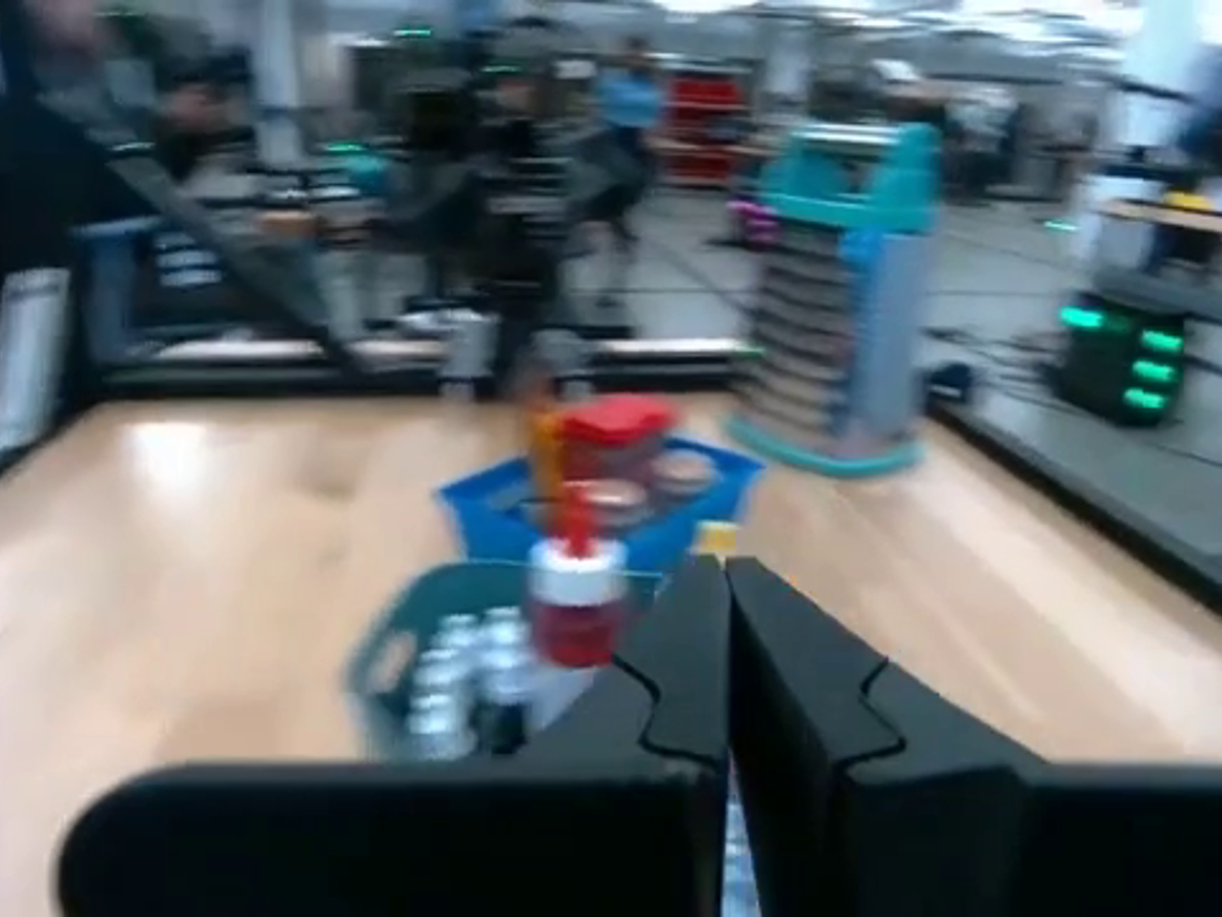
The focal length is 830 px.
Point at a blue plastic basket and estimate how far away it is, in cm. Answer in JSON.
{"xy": [497, 533], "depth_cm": 40.5}
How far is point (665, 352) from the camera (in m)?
0.841
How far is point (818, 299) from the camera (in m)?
0.602
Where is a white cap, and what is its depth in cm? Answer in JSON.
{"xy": [571, 582], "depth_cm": 28.0}
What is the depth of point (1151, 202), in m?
3.363
